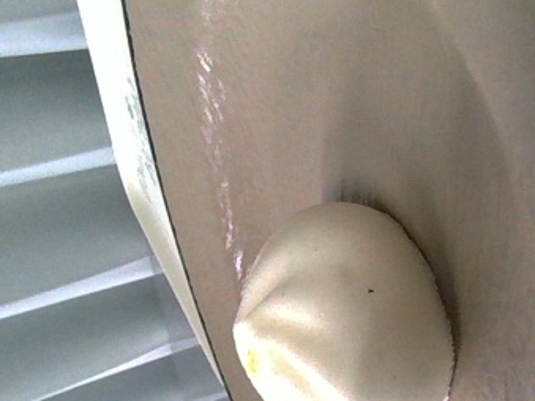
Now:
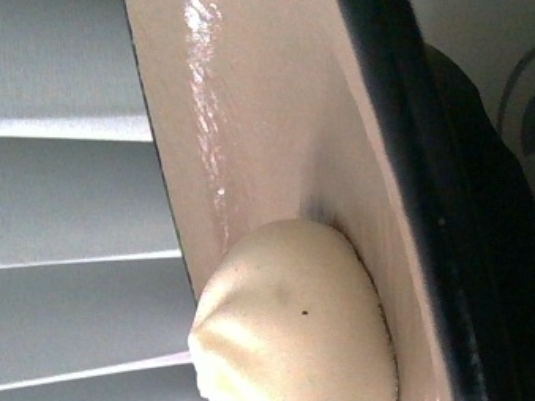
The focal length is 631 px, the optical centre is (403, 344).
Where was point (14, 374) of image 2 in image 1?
out of view
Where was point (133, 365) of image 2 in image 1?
[90, 279]
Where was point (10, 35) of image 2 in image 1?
out of view
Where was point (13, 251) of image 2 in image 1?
out of view
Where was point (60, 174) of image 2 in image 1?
out of view
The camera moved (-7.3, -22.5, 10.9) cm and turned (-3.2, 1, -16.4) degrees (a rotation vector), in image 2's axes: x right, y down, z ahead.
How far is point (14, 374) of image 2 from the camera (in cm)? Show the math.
In image 1: out of view, so can't triangulate
Depth: about 52.4 cm
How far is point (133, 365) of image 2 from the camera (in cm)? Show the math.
In image 1: (90, 279)
Lens distortion: small
With the camera's turn undone = (90, 279) rotated by (3.2, -1, 16.4) degrees = (110, 154)
Shift in y = 154 - 365 = -211 px
Pixels from centre = 154 - 344 = -190 px
Depth = (focal length * move down - pixels from centre * move ahead) / shift = (631 * (-22.5) - (-190) * 10.9) / (-211) = (-14197.5 - (-2071)) / (-211) = -12126.5 / (-211) = 57.5 cm
